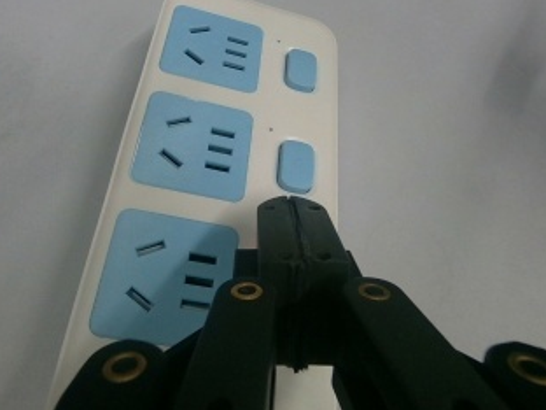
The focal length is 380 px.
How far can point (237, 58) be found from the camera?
5.31 inches

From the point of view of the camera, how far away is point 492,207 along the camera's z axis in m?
0.18

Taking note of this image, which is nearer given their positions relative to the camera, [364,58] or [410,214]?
[410,214]

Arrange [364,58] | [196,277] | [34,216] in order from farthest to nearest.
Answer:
1. [364,58]
2. [34,216]
3. [196,277]

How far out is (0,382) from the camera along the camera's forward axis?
0.10 meters

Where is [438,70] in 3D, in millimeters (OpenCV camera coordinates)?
(89, -72, 208)

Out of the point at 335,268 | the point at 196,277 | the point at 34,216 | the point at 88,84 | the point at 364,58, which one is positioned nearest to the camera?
the point at 335,268

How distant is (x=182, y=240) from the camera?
103mm

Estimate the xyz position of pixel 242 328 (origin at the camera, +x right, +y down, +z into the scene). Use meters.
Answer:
(-0.005, 0.020, 0.061)

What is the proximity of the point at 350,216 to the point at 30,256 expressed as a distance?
0.12m

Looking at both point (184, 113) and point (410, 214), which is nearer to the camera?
point (184, 113)

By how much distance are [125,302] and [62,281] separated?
0.124 feet

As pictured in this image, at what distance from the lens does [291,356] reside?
7.8 centimetres

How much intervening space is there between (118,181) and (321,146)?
6.6 centimetres

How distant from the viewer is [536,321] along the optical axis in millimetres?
159

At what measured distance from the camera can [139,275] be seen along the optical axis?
0.316ft

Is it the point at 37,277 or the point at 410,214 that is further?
the point at 410,214

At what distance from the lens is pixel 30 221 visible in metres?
0.12

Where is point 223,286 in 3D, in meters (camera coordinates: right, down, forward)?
(-0.010, 0.016, 0.072)

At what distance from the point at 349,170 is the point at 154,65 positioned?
3.48 inches

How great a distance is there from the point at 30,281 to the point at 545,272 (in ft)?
0.67

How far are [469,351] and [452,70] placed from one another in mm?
146

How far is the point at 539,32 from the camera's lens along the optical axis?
0.821ft
